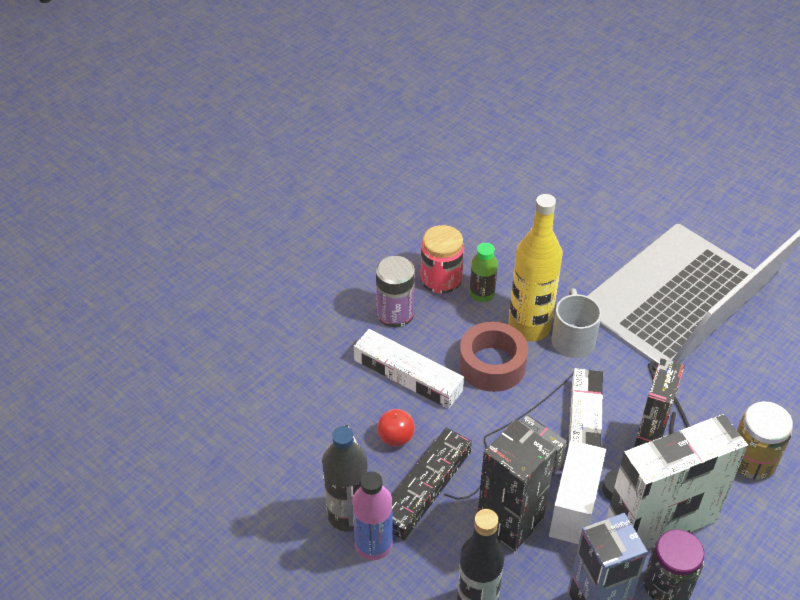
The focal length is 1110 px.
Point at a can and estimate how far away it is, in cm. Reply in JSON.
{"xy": [395, 291], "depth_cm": 188.9}
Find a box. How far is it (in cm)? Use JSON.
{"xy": [427, 481], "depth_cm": 171.2}
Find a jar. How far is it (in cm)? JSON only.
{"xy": [764, 439], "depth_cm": 167.6}
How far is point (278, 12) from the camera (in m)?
2.618
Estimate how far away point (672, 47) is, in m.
2.524
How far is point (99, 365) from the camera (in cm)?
190.9
